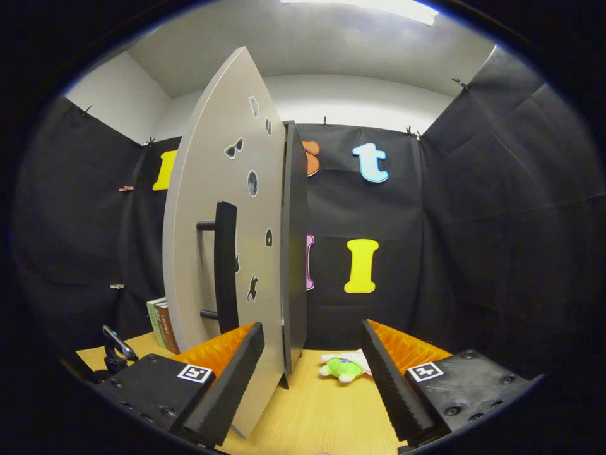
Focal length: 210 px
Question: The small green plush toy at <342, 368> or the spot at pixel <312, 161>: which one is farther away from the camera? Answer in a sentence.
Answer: Of the small green plush toy at <342, 368> and the spot at pixel <312, 161>, the one with the larger depth is the spot at pixel <312, 161>.

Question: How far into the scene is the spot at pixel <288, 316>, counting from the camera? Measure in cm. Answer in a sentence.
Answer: Seen from the camera, the spot at pixel <288, 316> lies at a depth of 45.4 centimetres.

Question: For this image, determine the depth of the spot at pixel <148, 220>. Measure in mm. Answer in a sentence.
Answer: The camera sees the spot at pixel <148, 220> at a depth of 940 millimetres.

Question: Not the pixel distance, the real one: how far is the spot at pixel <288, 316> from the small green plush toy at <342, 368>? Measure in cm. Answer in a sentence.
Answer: The direct distance between the spot at pixel <288, 316> and the small green plush toy at <342, 368> works out to 30.9 centimetres.

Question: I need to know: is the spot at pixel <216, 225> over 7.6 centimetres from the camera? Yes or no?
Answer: Yes.

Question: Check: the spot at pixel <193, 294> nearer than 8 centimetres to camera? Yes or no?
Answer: No.

